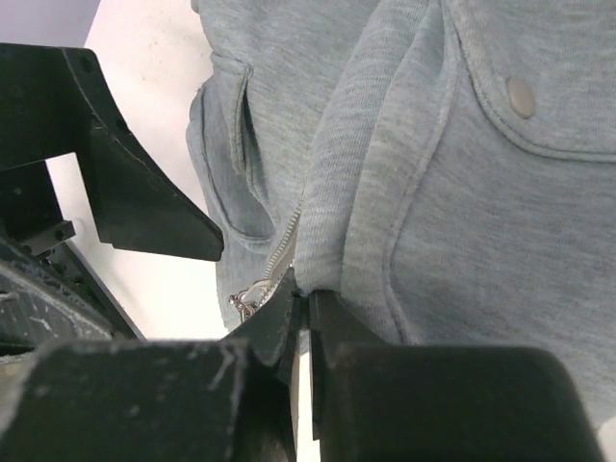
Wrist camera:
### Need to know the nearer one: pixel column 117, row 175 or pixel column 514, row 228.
pixel column 514, row 228

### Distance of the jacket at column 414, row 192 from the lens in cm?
11.8 cm

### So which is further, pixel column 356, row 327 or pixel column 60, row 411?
pixel column 356, row 327

